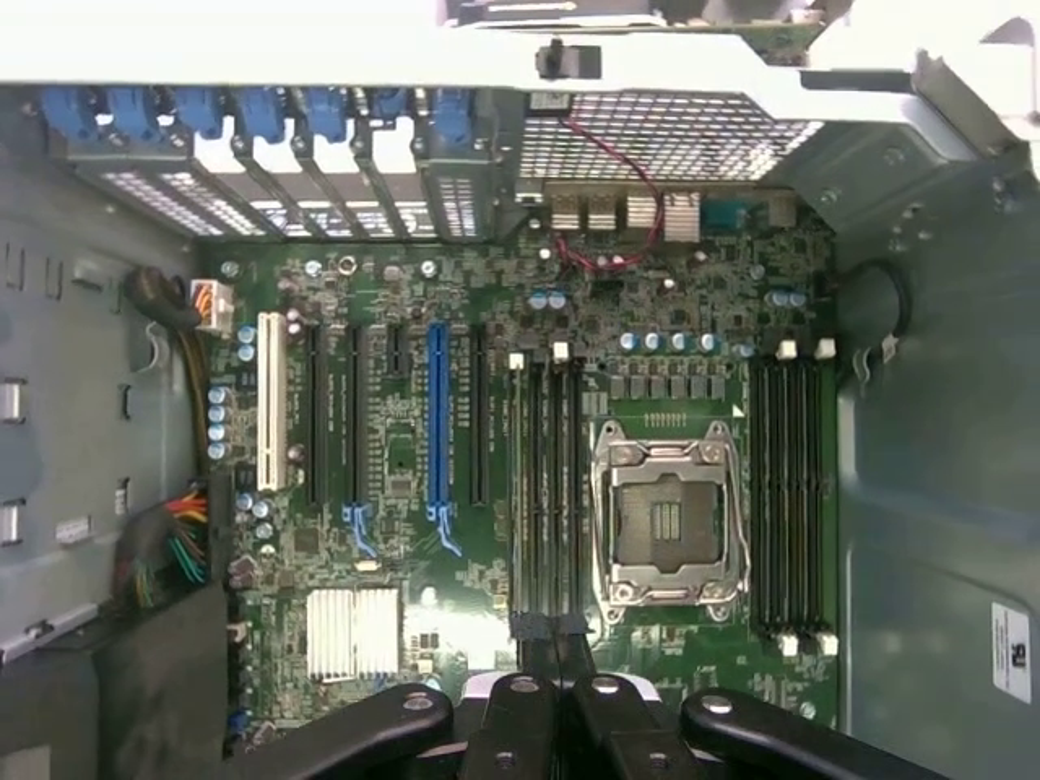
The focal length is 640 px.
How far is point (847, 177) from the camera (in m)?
0.253
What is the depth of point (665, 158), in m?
0.271
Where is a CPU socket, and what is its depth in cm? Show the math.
Pixel: (670, 545)
Opposite edges: (669, 441), (671, 604)
Apparent size = √((671 − 669)² + (604 − 441)²) = 163 px
True size ≈ 8.3 cm
Distance = focal length × true size ÷ apparent size = 640 × 8.3 ÷ 163 = 32.6 cm
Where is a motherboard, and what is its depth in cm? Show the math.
Pixel: (472, 437)
Opposite edges: (237, 486), (833, 468)
Apparent size = √((833 − 237)² + (486 − 468)²) = 596 px
True size ≈ 30.7 cm
Distance = focal length × true size ÷ apparent size = 640 × 30.7 ÷ 596 = 33.0 cm
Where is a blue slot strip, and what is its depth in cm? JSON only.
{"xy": [67, 106], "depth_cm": 20.1}
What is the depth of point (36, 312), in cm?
21.2
